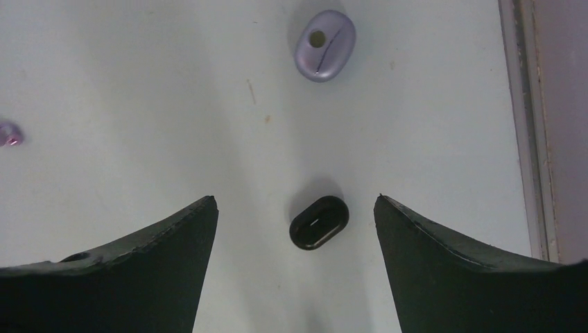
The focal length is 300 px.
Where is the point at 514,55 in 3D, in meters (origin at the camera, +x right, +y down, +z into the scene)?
(0.209, -0.107, 0.282)

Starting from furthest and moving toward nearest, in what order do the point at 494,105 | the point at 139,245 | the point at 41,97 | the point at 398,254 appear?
the point at 41,97, the point at 494,105, the point at 398,254, the point at 139,245

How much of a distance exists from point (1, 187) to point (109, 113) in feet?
0.513

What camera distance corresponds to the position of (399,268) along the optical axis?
0.114 m

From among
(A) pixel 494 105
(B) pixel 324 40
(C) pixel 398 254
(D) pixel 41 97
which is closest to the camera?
(C) pixel 398 254

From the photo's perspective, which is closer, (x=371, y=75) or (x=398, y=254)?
(x=398, y=254)

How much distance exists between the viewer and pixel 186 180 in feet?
1.042

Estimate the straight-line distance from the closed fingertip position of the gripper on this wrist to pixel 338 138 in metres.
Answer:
0.165

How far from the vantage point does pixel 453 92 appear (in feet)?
0.943

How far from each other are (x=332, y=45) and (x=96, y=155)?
26.9cm

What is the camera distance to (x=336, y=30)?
0.260m

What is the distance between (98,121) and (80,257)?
29.1 cm

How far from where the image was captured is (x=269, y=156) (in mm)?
308

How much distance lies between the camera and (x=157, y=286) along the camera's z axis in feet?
0.280

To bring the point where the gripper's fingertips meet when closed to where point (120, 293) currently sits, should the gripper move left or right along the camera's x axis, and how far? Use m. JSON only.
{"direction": "left", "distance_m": 0.040}

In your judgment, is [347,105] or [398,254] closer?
[398,254]

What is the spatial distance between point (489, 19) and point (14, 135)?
0.496 m

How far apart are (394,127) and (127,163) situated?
0.925 feet

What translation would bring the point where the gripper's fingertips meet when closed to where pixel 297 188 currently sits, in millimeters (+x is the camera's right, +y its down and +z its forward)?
(2, 4, 163)

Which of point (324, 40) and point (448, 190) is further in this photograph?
point (448, 190)

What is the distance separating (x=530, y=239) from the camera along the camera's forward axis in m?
0.318

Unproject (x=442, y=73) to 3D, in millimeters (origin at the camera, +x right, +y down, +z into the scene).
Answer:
(140, -91, 285)

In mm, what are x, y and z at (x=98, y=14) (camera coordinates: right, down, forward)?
(-195, -151, 291)

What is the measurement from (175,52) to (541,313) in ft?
1.062

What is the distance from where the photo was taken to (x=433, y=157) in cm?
30.0

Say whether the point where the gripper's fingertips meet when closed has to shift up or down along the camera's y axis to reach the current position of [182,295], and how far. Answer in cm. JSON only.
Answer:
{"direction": "down", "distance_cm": 2.8}

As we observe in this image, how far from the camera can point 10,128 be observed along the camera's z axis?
0.317 metres
